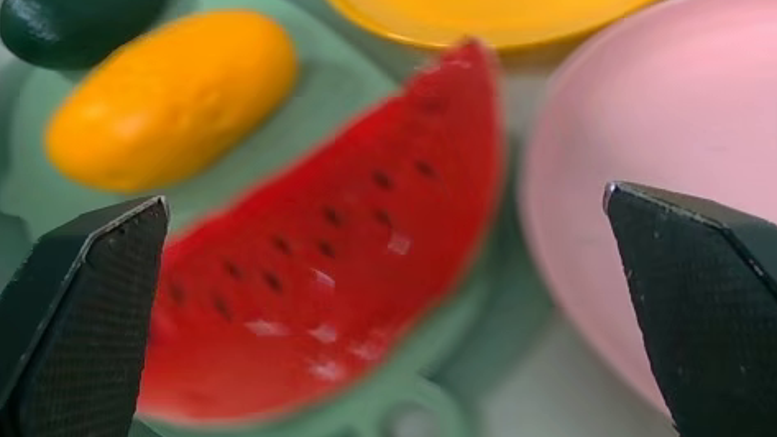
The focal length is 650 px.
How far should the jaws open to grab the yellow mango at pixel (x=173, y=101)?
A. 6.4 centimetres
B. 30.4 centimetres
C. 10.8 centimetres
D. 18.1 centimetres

A

